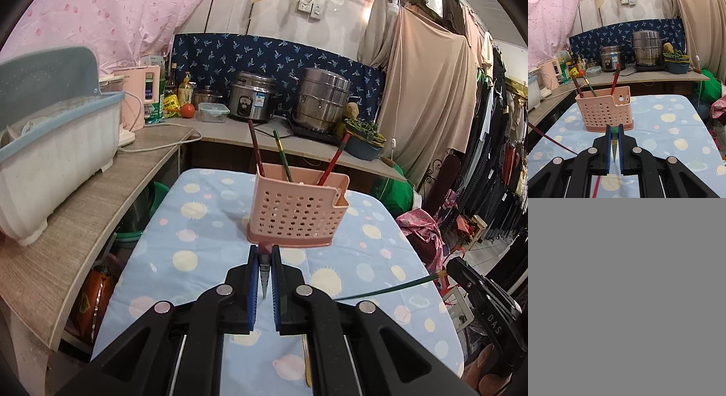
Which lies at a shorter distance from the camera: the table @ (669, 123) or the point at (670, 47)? The table @ (669, 123).
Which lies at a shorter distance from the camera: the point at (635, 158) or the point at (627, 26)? The point at (635, 158).
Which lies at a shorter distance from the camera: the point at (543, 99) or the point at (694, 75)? The point at (543, 99).
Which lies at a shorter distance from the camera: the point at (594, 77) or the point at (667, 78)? The point at (667, 78).
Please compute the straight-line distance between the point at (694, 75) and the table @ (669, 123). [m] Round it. Around 0.64 m.
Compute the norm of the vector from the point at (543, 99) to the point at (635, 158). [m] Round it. Around 0.78 m.
